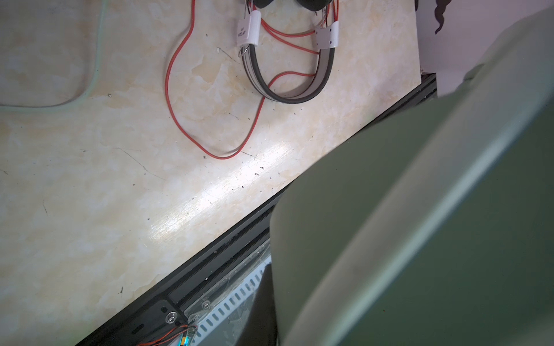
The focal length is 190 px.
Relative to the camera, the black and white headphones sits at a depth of 321 millimetres.
